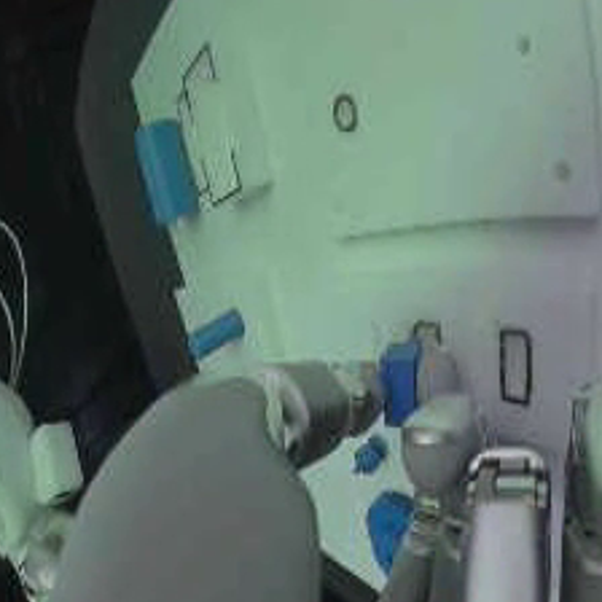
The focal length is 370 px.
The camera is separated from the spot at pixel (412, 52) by 114 millimeters.
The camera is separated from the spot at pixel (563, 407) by 104 millimeters.
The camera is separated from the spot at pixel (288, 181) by 187 millimeters.
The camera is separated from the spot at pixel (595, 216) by 85 millimeters.
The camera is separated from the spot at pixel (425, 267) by 139 millimeters.
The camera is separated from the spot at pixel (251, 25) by 173 millimeters.
